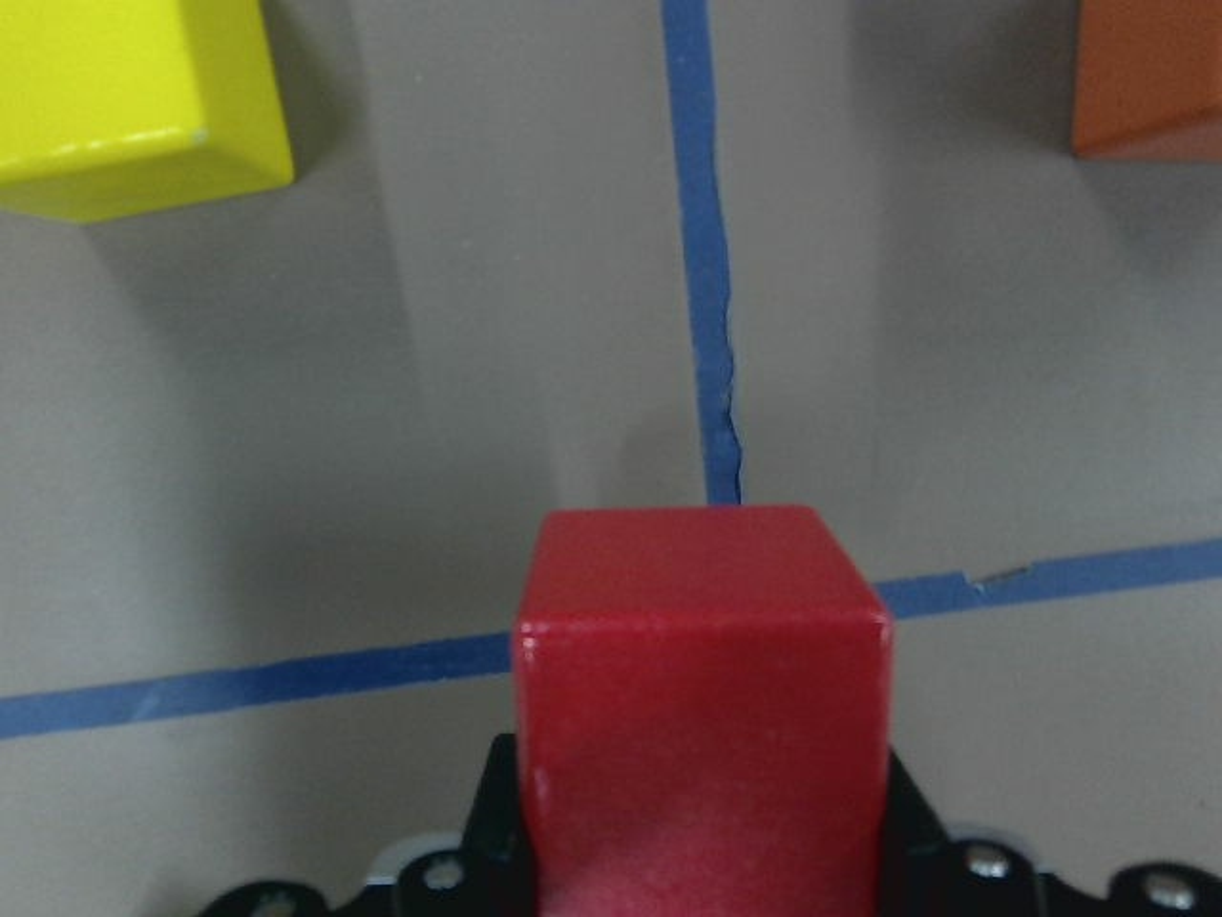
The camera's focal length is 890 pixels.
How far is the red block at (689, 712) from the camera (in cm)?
12.2
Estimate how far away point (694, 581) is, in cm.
12.9
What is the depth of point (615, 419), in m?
0.201
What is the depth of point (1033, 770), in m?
0.219
